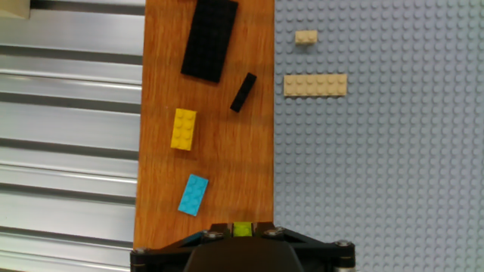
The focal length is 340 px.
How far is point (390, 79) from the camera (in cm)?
26.6
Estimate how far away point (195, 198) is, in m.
0.284
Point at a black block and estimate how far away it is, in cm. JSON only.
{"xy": [214, 16], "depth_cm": 26.8}
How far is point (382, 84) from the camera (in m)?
0.269
